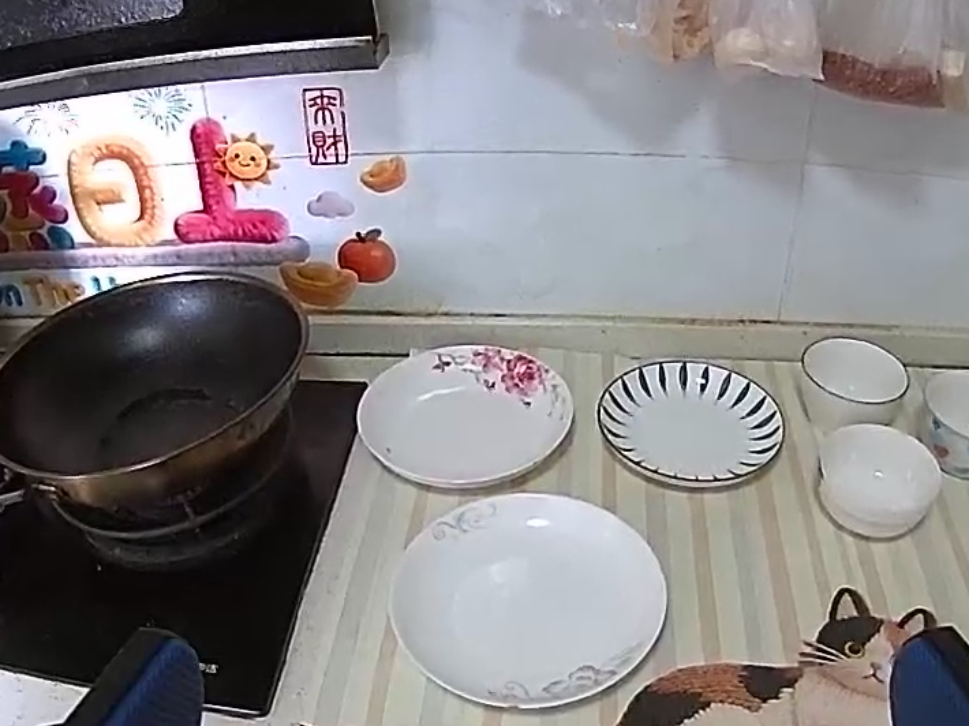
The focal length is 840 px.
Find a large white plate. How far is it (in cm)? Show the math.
Location: (526, 602)
Edge pixels: (389, 601), (665, 601)
Size in pixels = 665 - 389 = 276 px
Actual size ≈ 21.6 cm
Distance = focal length · actual size / size in pixels = 840 · 21.6 / 276 = 65.7 cm
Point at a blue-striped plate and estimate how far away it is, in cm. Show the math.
Location: (692, 423)
Edge pixels: (599, 423), (782, 423)
Size in pixels = 782 - 599 = 183 px
Actual size ≈ 18.1 cm
Distance = focal length · actual size / size in pixels = 840 · 18.1 / 183 = 83.1 cm
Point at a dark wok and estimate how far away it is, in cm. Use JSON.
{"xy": [146, 386], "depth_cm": 75.0}
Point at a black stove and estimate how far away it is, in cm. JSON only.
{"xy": [56, 607], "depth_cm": 61.7}
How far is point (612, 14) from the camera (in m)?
0.631
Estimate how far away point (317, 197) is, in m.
0.836
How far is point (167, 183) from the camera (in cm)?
82.3
